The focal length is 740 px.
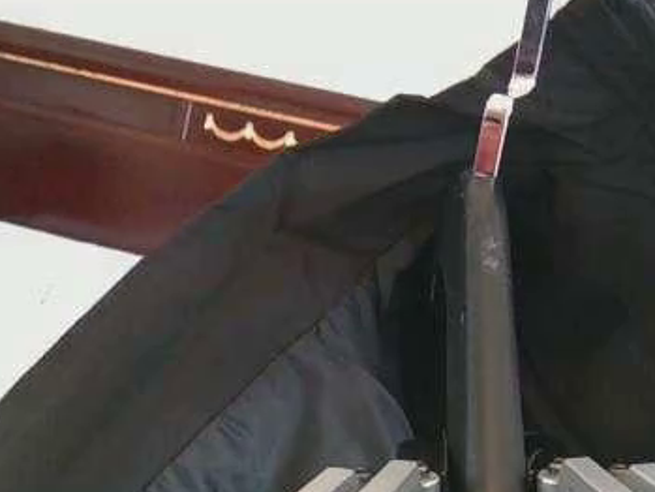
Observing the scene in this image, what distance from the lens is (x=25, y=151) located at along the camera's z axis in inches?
84.65

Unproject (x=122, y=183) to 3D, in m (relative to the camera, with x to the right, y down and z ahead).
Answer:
(-0.534, -0.165, 2.074)

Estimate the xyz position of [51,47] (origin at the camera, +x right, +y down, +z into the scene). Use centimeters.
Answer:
(-71.1, -51.6, 208.3)

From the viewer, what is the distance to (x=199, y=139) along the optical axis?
2001mm

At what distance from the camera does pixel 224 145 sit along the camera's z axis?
6.505 ft

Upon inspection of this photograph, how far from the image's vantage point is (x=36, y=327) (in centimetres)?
120.8

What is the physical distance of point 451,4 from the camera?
184.9cm

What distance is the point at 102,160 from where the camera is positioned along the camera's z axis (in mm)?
2086

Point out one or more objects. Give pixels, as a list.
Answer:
- jacket (211, 445)

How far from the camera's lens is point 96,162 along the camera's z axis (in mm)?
2092

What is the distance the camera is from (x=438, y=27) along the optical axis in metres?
1.861
